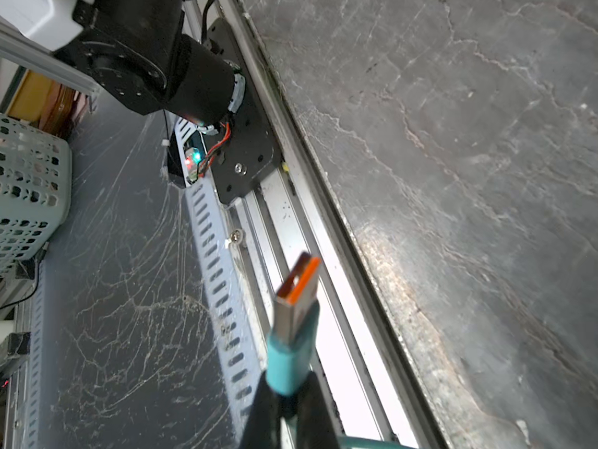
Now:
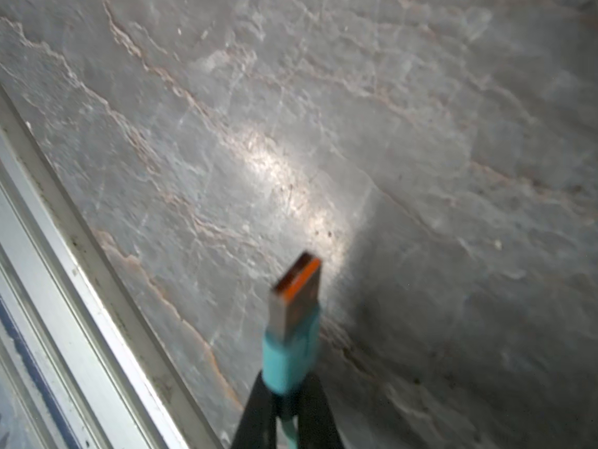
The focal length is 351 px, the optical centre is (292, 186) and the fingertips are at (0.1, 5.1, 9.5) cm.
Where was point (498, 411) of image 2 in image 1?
out of view
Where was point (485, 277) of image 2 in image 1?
out of view
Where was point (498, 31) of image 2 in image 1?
out of view
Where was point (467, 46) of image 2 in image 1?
out of view
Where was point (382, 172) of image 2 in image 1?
out of view
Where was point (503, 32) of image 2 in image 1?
out of view
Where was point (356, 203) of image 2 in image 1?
[576, 256]
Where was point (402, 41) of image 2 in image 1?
out of view
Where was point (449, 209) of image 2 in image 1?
out of view
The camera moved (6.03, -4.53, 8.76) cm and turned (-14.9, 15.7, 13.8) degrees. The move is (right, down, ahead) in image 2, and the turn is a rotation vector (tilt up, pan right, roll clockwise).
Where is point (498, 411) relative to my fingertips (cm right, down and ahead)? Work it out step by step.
In image 1: out of view, so can't triangulate
Depth: about 8.6 cm
Right of the camera: about 5.1 cm
Down from the camera: about 5.2 cm
From the fingertips = (right, down, depth) - fingertips = (5.1, 5.2, 8.6) - (0.1, 5.1, 9.5) = (5.0, 0.1, -0.9) cm
Between the fingers? no
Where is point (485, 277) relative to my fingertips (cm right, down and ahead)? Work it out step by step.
In image 1: out of view, so can't triangulate
Depth: about 8.5 cm
Right of the camera = (x - centre x) * depth / focal length = (485 - 292) * 8.5 / 351 = 4.7 cm
Down from the camera = (y - centre y) * depth / focal length = (277 - 186) * 8.5 / 351 = 2.2 cm
From the fingertips = (right, down, depth) - fingertips = (4.7, 2.2, 8.5) - (0.1, 5.1, 9.5) = (4.6, -2.9, -1.0) cm
Between the fingers? no
